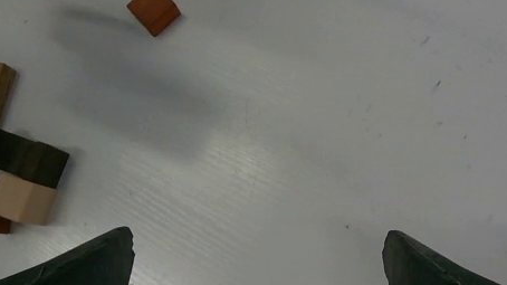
Q1. Cutting a strip off one side of this photo to lose the pale tan cube at (19, 200) but keep the reddish-brown cube at (155, 10), which side should I cut, right or left?
[A] left
[B] right
A1. A

Q2. Seen from the camera, is the motion right or left when the hand shifts sideways from where the pale tan cube at (19, 200) is to where the reddish-brown cube at (155, 10) is?
[A] left
[B] right
A2. B

